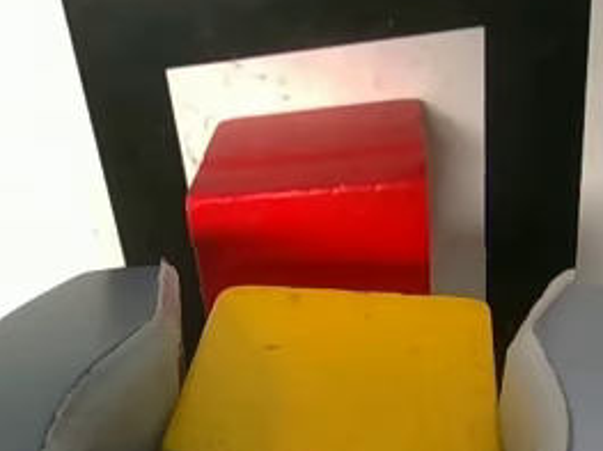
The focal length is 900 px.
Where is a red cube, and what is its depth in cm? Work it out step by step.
Position in the image: (310, 198)
Opposite edges: (188, 212), (428, 195)
Size in the image = sqrt((428 - 188)^2 + (212 - 195)^2) = 241 px
Actual size ≈ 4.0 cm
Depth = focal length * actual size / size in the image = 900 * 4.0 / 241 = 14.9 cm
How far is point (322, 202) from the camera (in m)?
0.149
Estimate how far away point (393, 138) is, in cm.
16.0
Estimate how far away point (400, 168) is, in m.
0.150
